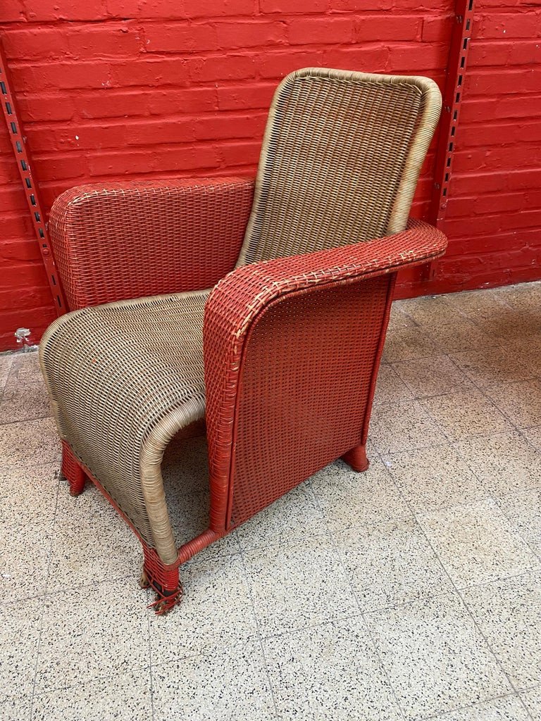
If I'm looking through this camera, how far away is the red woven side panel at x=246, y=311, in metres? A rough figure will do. 1.39 metres
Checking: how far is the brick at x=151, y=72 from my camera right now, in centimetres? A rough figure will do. 228 centimetres
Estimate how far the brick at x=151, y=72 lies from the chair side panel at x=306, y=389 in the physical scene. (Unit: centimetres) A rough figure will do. 117 centimetres
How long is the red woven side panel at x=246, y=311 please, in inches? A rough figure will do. 28 inches
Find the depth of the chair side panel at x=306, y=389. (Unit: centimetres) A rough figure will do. 169 centimetres
